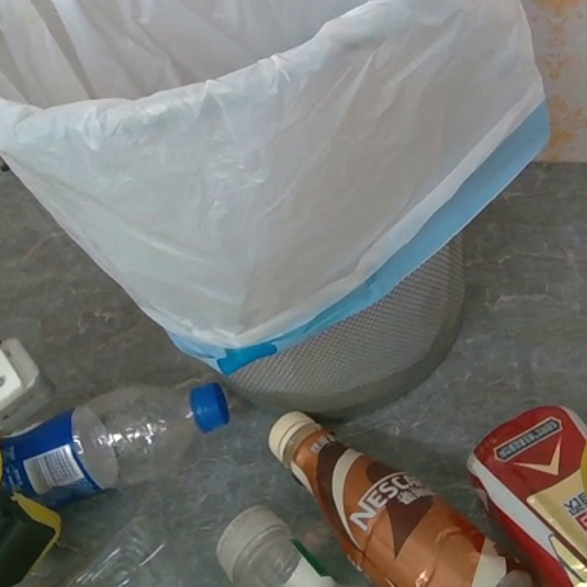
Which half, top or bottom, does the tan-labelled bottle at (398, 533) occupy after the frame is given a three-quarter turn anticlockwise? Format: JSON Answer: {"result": "bottom"}
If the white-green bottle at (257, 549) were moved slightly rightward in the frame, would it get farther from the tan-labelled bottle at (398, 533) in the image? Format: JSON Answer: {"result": "no"}
